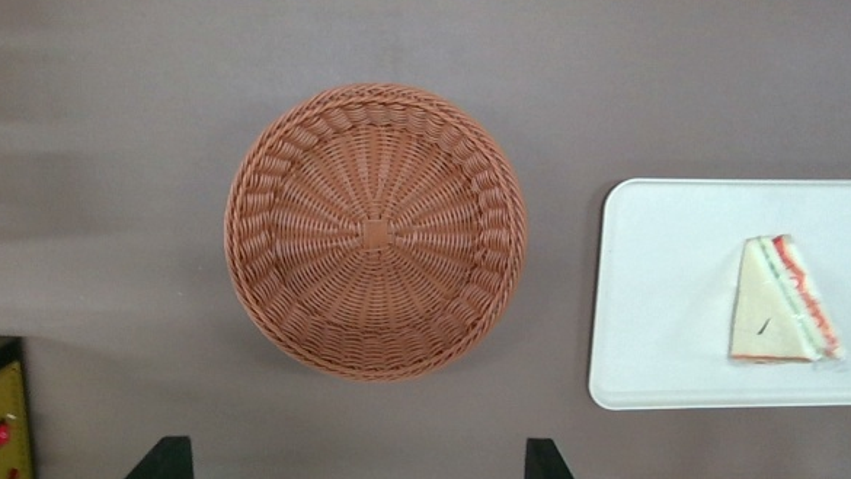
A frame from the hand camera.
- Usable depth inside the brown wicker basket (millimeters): 43
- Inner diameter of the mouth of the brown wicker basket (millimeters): 276
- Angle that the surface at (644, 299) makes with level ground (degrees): 1
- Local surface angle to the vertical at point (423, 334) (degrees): 51
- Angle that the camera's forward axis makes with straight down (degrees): 11
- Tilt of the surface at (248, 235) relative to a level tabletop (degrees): 58
